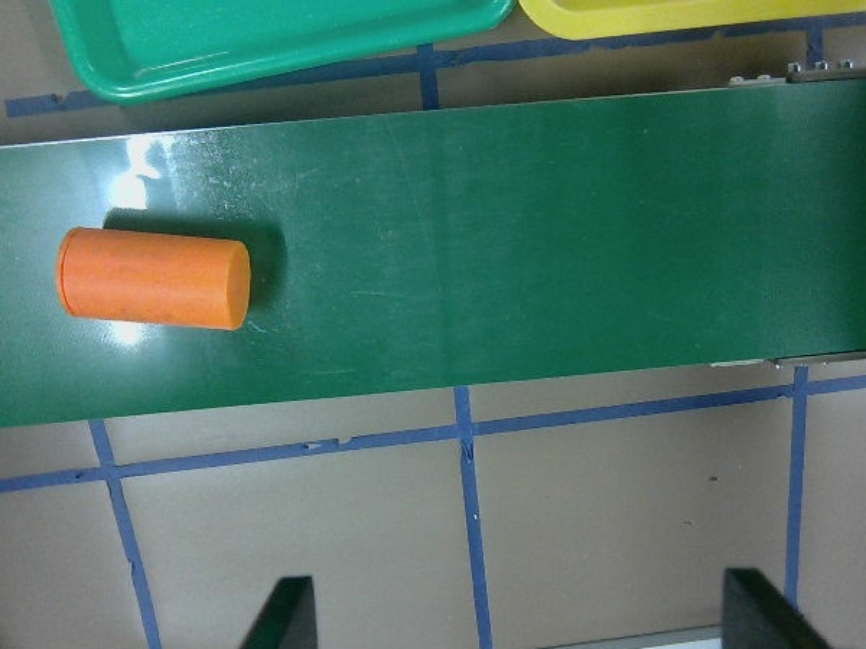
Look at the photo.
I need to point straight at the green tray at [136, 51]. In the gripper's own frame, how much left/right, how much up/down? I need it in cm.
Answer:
left 20.2 centimeters, up 20.2 centimeters
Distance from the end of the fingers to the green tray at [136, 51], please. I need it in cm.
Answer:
37.9 centimeters
